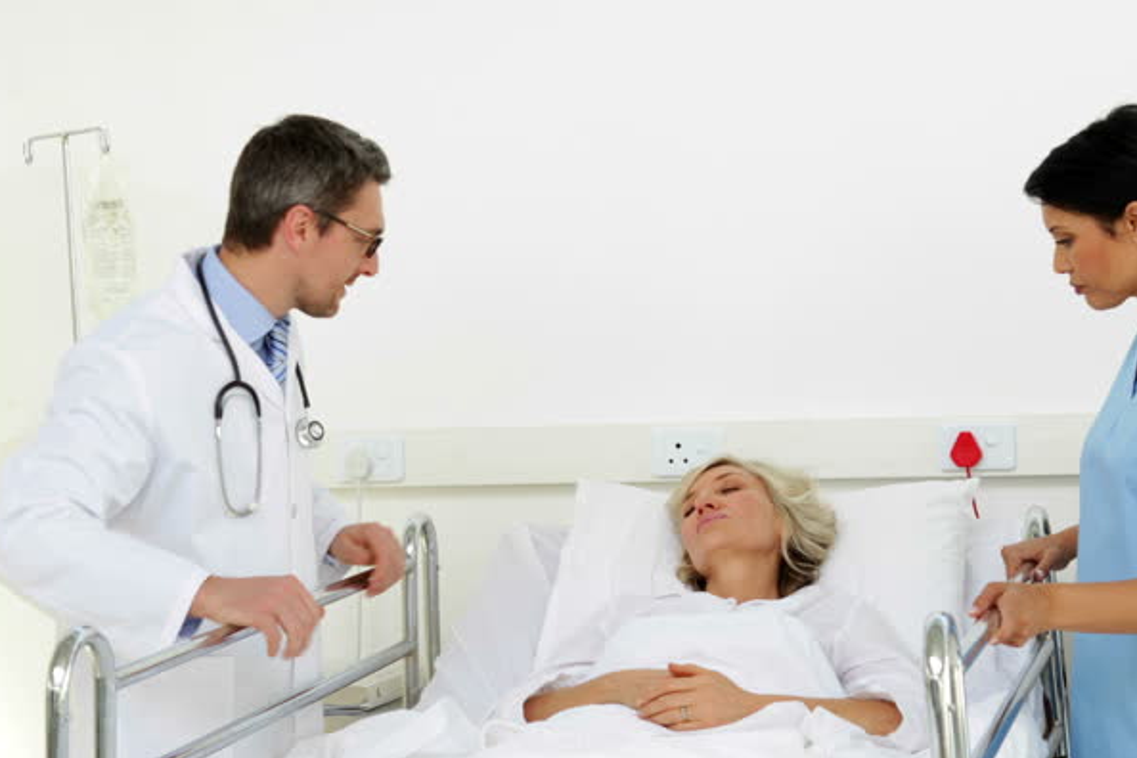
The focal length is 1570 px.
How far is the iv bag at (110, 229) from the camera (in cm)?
293.2
